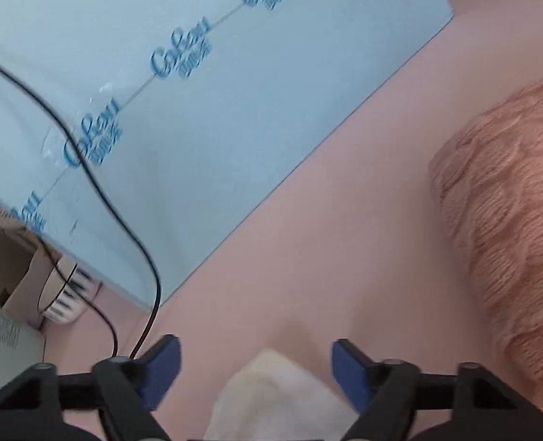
<question>How far into the scene is the point at (541, 292), counting from the camera (inches)?</question>
<answer>3.7 inches</answer>
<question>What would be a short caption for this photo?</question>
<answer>Gripper above a pale pink surface with household items</answer>
<question>Along the optical axis, what's the offset from the point at (195, 410) to the point at (225, 317) (inches)?</question>
<answer>1.6 inches</answer>
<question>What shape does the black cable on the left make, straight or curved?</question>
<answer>Curved</answer>
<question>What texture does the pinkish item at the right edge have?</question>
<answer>A raised, cable-knit-like texture</answer>
<question>What's the front-to-back distance from the small white cloth located at (275, 402) to the point at (60, 316), relative to the camera (inches)?</question>
<answer>8.8 inches</answer>
